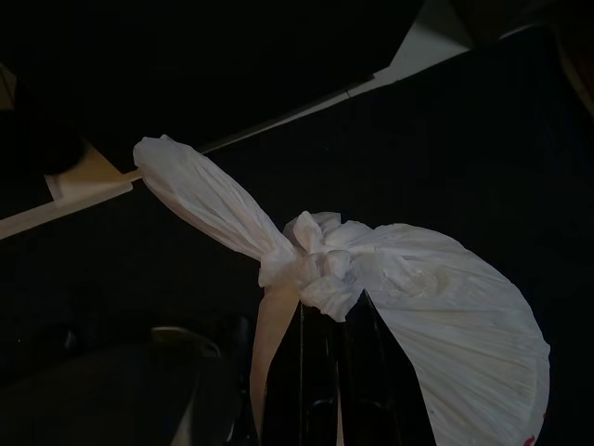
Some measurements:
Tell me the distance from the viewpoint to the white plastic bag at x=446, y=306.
132 millimeters from the camera.

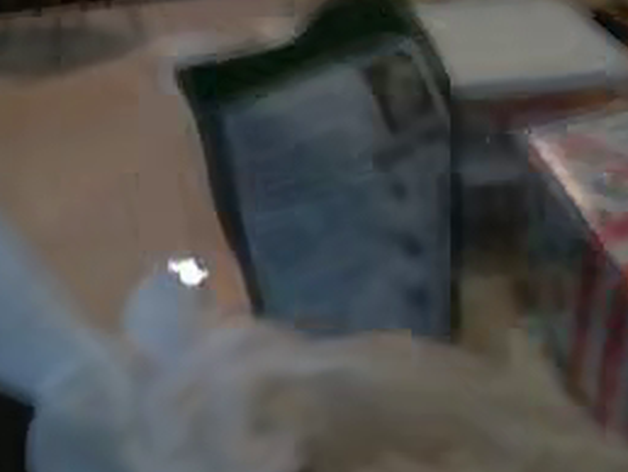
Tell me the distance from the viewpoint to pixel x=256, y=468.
92 millimeters from the camera.

